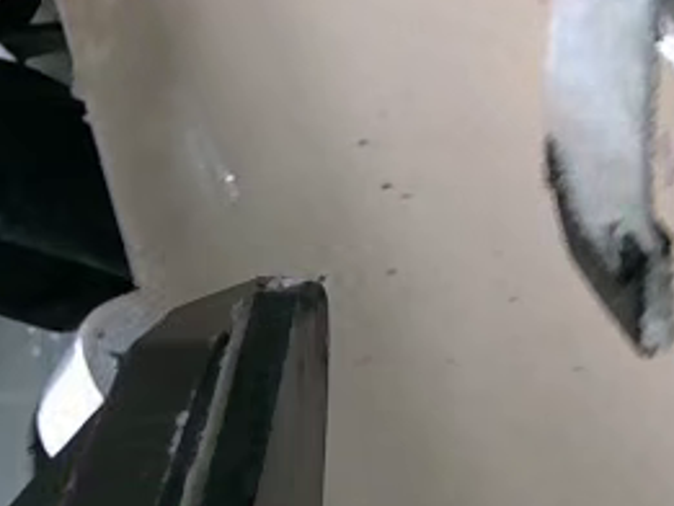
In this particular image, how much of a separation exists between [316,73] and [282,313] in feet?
0.388

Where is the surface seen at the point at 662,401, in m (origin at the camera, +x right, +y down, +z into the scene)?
(0.042, 0.019, 0.128)

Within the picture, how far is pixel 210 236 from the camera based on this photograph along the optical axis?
0.201m

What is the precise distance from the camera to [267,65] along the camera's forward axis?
205 mm

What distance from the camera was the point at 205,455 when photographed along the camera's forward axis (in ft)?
0.220

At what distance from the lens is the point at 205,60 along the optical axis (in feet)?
0.721

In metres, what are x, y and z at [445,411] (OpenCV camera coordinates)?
(0.016, 0.024, 0.151)

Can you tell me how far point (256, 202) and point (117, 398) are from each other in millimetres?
124

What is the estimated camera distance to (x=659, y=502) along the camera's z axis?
0.124 m

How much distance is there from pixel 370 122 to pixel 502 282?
0.045 meters

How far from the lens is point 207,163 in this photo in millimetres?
208

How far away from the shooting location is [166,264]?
0.207 metres

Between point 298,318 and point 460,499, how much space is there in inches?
2.78

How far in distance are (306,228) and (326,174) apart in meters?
0.011

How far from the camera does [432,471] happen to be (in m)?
0.149

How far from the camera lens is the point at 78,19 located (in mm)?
255

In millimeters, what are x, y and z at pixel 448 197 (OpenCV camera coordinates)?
(18, -9, 163)
